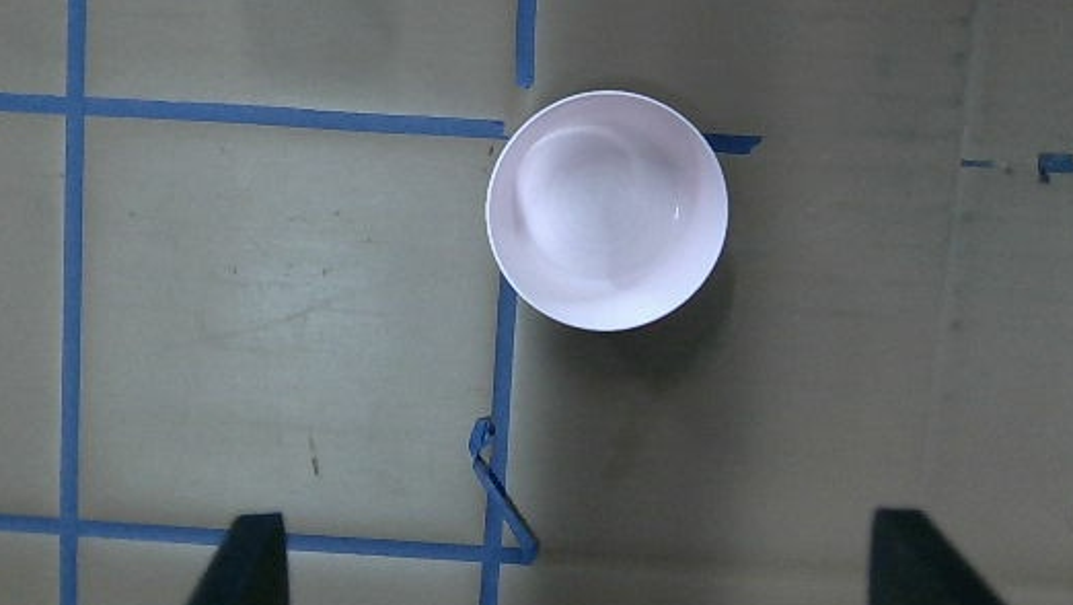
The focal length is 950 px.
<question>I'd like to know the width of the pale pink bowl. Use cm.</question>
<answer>12.0 cm</answer>
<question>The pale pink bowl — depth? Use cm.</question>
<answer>51.1 cm</answer>
